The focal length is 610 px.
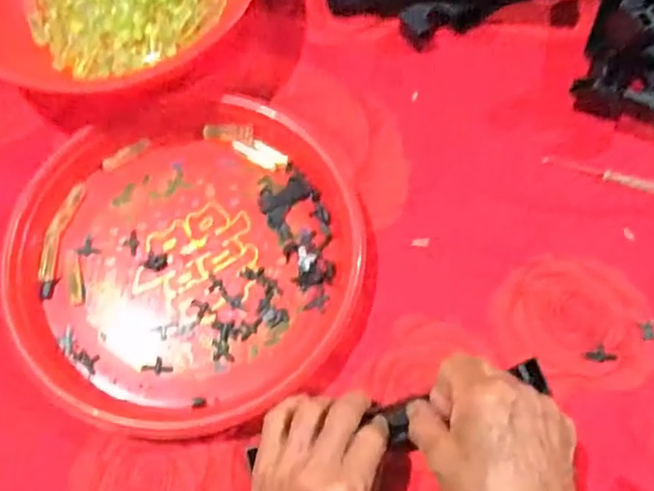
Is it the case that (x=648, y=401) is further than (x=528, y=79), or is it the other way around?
(x=528, y=79)

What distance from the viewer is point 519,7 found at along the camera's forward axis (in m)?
0.535

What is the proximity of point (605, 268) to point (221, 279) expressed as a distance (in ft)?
0.918

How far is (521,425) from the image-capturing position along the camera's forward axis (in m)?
0.322

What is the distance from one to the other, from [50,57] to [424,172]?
0.328 metres

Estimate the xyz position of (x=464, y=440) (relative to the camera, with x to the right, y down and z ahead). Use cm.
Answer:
(7.3, 10.3, 32.4)

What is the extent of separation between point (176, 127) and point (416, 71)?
20.5 centimetres

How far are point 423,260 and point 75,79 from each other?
1.055 ft

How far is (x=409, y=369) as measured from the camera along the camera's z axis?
42.8cm

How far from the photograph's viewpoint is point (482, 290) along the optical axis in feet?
1.443

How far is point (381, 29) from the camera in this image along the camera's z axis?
0.534m

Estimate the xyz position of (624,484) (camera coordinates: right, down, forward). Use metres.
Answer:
(0.188, 0.152, 0.389)

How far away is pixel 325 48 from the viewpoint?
0.532 m

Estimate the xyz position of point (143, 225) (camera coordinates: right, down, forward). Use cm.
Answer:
(-14.0, -1.5, 46.5)

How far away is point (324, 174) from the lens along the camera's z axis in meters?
0.464

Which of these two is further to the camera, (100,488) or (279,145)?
(279,145)

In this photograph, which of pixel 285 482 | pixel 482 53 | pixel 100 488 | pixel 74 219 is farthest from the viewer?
pixel 482 53

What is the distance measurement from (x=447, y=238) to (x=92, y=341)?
269 mm

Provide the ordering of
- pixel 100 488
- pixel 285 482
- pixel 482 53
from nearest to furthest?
1. pixel 285 482
2. pixel 100 488
3. pixel 482 53

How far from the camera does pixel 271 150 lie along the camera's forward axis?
19.48 inches

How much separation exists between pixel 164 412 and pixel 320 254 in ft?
0.512

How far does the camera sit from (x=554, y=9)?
20.83 inches

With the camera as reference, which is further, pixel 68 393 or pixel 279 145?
pixel 279 145
